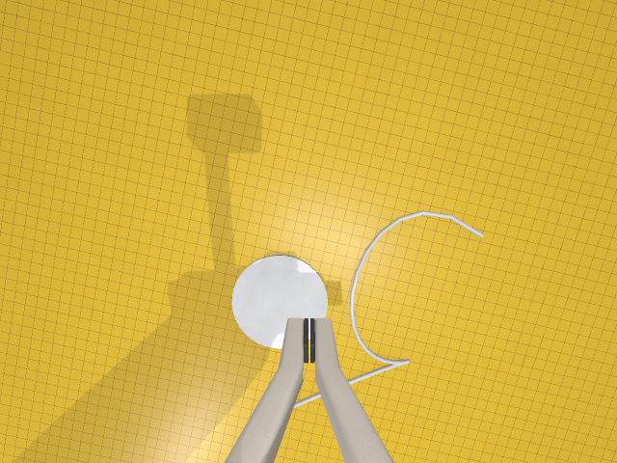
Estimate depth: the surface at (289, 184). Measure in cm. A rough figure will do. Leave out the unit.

24

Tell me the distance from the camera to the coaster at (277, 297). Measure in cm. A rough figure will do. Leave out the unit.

24

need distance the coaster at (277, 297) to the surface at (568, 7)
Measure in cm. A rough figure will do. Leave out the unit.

37

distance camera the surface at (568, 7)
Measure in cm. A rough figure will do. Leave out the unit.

22

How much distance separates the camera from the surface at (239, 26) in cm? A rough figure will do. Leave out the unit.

22

